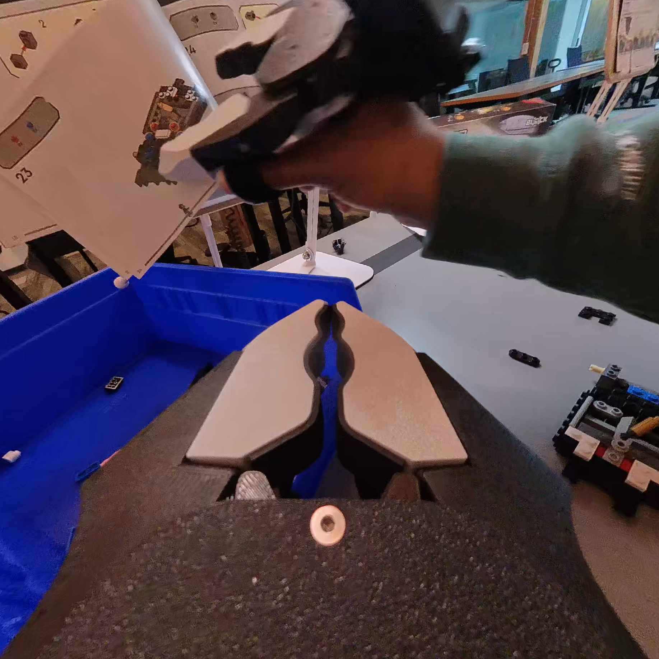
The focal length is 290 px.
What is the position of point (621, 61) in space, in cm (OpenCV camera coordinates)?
(77.3, -71.0, 74.6)

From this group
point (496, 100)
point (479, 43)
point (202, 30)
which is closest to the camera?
point (202, 30)

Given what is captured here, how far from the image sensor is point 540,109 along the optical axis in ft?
1.616

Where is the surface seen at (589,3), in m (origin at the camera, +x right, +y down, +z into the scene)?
(4.373, -5.479, 4.720)

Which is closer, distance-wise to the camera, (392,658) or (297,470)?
(392,658)

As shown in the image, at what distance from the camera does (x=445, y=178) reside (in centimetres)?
15.0

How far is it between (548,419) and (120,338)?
0.414 m

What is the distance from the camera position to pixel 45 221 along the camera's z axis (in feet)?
0.699

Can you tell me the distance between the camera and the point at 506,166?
0.454 ft

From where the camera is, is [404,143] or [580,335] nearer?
[404,143]

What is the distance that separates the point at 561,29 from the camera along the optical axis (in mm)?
4754

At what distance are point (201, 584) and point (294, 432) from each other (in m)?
0.031

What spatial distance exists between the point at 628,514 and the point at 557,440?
43 mm

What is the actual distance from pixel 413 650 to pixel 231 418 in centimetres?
5.3

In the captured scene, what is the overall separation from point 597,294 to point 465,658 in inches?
7.14

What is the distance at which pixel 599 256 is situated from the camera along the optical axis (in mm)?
136

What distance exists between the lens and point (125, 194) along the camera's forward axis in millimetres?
214

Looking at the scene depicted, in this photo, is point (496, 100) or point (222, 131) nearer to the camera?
point (222, 131)

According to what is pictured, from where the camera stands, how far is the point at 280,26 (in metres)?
0.163

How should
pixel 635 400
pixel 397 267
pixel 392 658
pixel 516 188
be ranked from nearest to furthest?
pixel 392 658, pixel 516 188, pixel 635 400, pixel 397 267

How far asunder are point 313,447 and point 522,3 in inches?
300.41

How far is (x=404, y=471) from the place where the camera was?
2.45 inches

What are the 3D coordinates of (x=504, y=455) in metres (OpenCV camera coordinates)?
(0.039, 0.028, 0.064)
